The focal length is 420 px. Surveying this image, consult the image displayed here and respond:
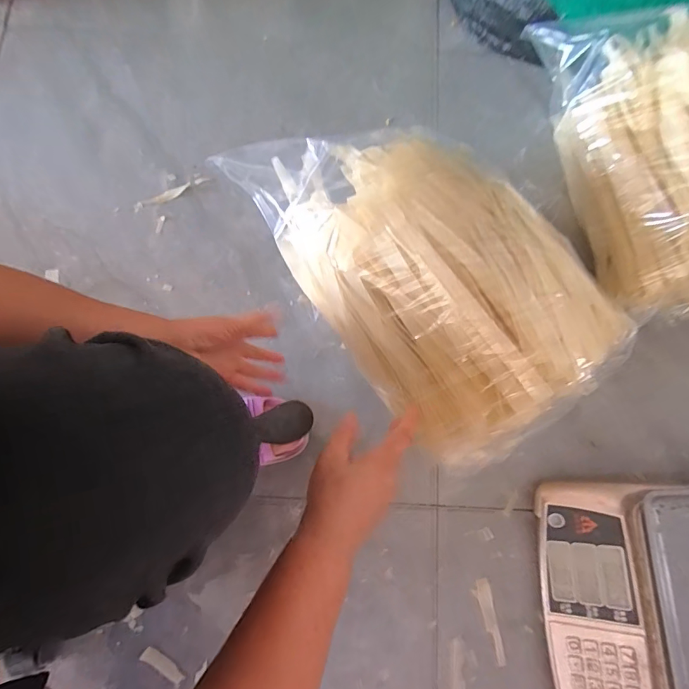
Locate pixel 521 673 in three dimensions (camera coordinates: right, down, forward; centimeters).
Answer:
(23.7, 44.0, 56.6)

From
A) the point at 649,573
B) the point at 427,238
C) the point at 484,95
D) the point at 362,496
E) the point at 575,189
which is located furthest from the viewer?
the point at 484,95

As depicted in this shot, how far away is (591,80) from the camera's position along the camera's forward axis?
0.612 meters

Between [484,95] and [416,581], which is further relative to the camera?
[484,95]

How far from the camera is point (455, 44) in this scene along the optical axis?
2.635 ft

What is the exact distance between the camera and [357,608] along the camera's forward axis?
0.585 metres

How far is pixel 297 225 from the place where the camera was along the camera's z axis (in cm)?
49.7

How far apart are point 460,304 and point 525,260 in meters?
0.086

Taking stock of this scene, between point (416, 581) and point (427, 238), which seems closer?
point (427, 238)

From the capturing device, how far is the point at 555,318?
400 mm

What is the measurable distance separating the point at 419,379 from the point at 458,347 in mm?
61

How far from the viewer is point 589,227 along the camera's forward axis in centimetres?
61.6

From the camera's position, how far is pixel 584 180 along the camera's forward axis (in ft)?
2.021

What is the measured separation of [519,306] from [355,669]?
0.525 metres

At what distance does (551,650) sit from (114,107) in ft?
3.604

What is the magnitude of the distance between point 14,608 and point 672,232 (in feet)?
2.265

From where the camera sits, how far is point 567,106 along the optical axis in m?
0.648

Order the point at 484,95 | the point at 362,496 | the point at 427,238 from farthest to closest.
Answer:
the point at 484,95
the point at 427,238
the point at 362,496

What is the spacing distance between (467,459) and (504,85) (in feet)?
2.315

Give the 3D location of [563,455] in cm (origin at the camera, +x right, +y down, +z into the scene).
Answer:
(32.9, 16.6, 63.4)

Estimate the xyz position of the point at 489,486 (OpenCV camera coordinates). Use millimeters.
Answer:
(213, 208, 621)

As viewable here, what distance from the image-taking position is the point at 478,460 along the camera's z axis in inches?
17.08

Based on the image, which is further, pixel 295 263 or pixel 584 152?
pixel 584 152
